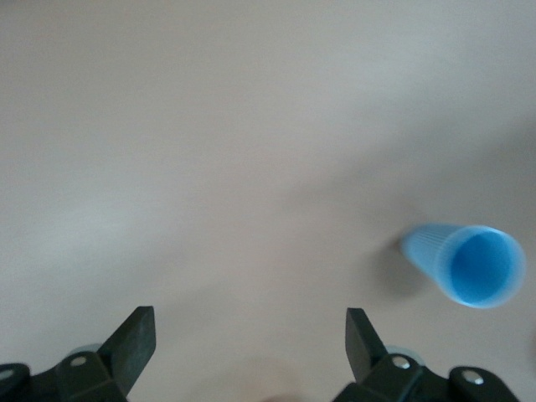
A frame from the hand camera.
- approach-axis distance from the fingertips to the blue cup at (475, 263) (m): 0.211
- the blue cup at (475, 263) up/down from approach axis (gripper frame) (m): down: 0.025
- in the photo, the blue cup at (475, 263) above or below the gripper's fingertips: above
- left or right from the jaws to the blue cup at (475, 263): right
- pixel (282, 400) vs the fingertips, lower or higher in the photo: lower
